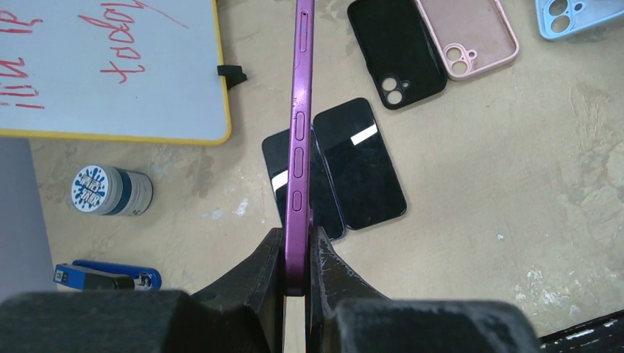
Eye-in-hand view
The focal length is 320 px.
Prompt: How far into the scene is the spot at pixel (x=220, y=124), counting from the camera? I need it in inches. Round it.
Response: 15 in

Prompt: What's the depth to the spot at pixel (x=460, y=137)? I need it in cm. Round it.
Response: 34 cm

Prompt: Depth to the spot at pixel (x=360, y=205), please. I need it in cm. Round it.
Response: 35 cm

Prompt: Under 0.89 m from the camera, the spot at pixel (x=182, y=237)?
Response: Yes

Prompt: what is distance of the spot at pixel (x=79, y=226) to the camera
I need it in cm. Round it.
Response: 47 cm

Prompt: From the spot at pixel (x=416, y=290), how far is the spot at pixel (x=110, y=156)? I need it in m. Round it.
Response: 0.47 m

